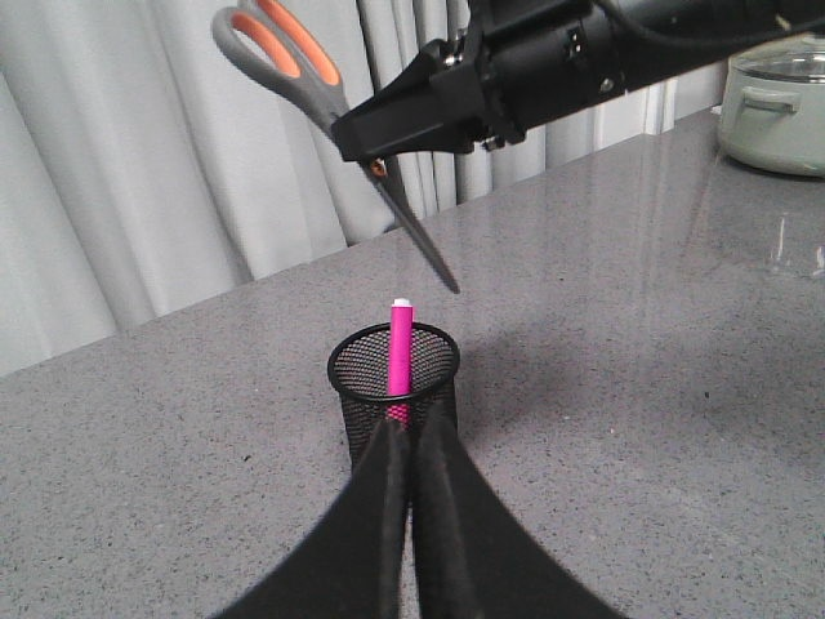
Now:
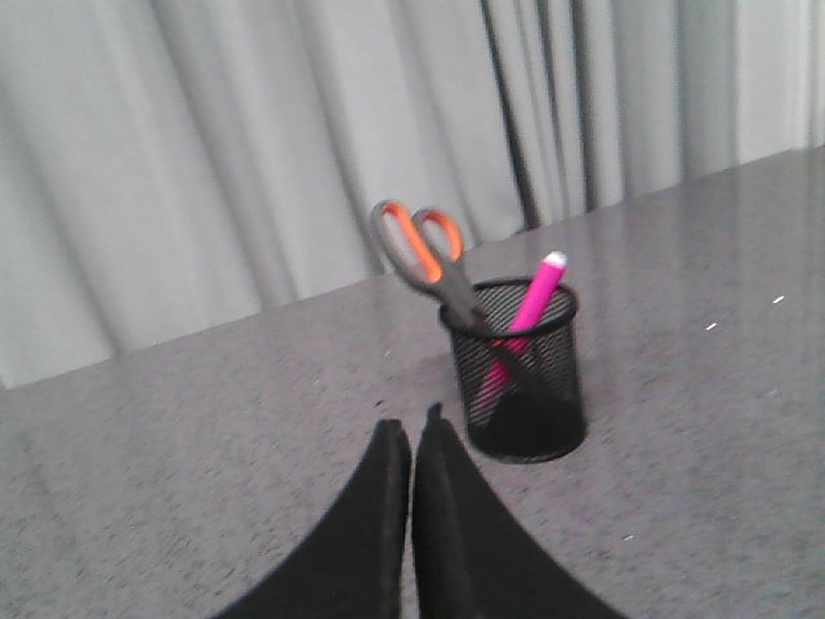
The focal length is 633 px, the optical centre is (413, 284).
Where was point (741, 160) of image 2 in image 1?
[598, 146]
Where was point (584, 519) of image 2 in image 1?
hidden
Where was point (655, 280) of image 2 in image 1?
[517, 295]
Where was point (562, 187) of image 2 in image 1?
[432, 179]
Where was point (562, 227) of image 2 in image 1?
[432, 225]
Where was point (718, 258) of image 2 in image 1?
[573, 269]
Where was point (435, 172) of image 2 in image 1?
[301, 176]
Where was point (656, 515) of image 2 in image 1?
hidden
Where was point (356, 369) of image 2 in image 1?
[222, 412]
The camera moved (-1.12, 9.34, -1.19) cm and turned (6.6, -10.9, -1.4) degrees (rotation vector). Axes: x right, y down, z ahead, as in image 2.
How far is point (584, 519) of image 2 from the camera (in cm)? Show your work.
Same point in image 1: hidden, so can't triangulate
Estimated depth ≈ 35.3 cm
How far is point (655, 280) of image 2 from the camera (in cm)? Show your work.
Same point in image 1: (517, 295)
Lens distortion: small
Without the rotation = (517, 295) rotated by (-6.6, 10.9, 1.4) degrees = (647, 375)
Disparity in y = 375 - 280 = 95 px
Pixels from centre = 375 - 284 = 91 px
Depth = (focal length * move down - pixels from centre * move ahead) / disparity = (633 * 9.34 - 91 * (-1.19)) / 95 = (5912.22 - (-108.29)) / 95 = 6020.51 / 95 = 63.4 cm
